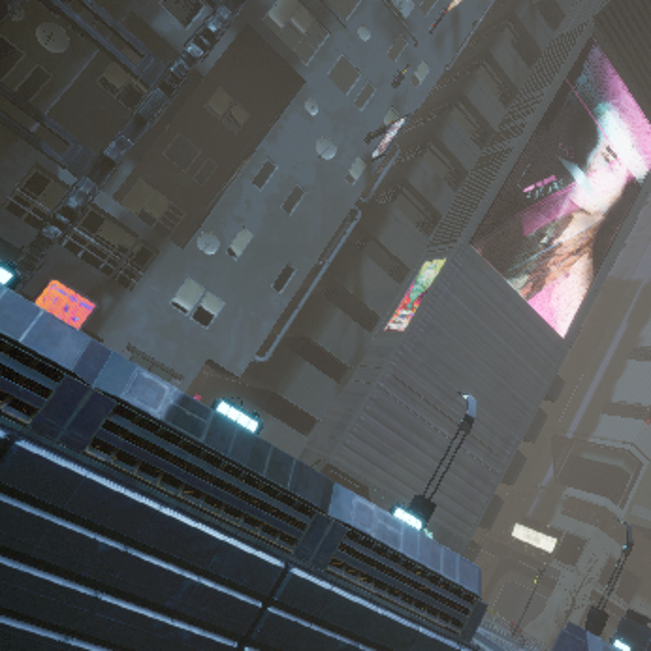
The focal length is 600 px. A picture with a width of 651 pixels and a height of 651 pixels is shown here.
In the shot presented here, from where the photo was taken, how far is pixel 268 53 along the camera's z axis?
90.2ft

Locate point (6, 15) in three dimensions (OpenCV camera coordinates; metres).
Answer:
(-9.16, -8.98, 21.39)

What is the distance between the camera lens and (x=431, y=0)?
30.2 metres

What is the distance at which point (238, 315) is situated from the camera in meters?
26.1

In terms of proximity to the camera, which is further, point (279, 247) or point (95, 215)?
point (279, 247)

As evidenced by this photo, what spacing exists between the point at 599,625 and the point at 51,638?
1971cm

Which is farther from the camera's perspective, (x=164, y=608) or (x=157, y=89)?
(x=157, y=89)

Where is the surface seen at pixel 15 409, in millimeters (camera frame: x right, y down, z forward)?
(-5469, 1641, 12038)

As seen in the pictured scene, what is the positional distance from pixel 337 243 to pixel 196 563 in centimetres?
1940

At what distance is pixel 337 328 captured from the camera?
29.5m

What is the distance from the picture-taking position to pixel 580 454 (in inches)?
2006

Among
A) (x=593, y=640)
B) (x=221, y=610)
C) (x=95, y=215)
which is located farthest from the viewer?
(x=95, y=215)

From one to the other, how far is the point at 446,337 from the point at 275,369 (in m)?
8.15

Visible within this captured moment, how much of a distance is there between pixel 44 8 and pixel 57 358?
16.5 m

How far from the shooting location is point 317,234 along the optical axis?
27.6m

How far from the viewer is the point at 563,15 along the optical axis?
35.7 meters

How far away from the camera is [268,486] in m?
13.8

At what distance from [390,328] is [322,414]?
17.7 m

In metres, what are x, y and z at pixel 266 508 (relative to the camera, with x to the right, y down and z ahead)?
(-1.29, 4.28, 13.89)

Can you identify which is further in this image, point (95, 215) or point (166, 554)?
point (95, 215)

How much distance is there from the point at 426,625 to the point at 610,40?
3216 cm

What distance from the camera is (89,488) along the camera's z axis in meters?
11.9

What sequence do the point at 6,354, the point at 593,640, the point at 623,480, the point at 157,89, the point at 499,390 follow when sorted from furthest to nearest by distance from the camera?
the point at 623,480 > the point at 499,390 > the point at 157,89 > the point at 593,640 > the point at 6,354
